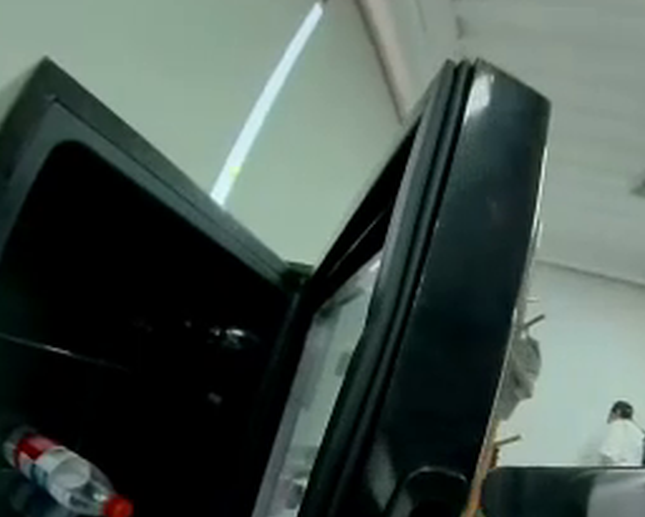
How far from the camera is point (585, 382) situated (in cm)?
290.4

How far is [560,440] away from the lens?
8.979 feet

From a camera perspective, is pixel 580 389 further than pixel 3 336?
Yes

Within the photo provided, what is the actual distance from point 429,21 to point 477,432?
222.2 cm

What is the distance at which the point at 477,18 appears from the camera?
1.89 metres

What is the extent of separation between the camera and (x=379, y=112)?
6.659 feet

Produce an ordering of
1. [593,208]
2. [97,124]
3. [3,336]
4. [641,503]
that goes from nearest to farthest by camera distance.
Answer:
[641,503] < [97,124] < [3,336] < [593,208]

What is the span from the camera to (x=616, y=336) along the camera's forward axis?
2992 mm

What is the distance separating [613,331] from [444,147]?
13.144 feet

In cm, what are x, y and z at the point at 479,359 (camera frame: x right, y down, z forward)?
(4.6, 2.8, 10.2)

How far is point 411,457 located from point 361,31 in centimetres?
201.3

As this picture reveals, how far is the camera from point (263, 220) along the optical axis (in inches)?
52.98

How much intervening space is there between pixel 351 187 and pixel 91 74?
1.28 m

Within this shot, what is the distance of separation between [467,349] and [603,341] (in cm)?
394.0

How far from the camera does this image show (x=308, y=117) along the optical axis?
150.5cm

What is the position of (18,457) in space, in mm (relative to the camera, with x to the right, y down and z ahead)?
(-415, 241, 384)

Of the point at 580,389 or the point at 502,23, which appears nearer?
the point at 502,23

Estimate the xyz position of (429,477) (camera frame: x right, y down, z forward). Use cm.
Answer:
(3.0, 5.9, 9.1)

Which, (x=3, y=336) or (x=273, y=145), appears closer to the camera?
(x=3, y=336)

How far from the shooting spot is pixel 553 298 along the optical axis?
11.092ft

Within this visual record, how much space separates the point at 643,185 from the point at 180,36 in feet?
8.44

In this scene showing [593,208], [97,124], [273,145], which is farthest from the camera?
[593,208]

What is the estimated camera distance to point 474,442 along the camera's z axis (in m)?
0.09
